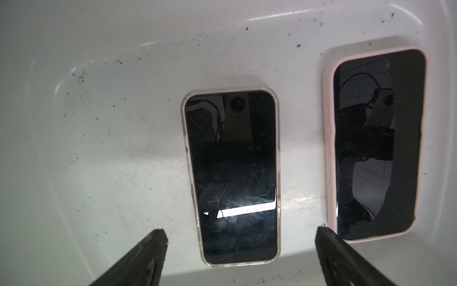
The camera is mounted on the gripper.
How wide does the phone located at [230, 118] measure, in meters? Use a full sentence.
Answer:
The phone located at [230, 118] is approximately 0.076 m in width.
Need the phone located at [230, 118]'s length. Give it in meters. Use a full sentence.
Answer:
Physically, the phone located at [230, 118] is about 0.156 m in length.
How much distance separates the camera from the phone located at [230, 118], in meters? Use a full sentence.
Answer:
Seen from the camera, the phone located at [230, 118] lies at a depth of 0.127 m.
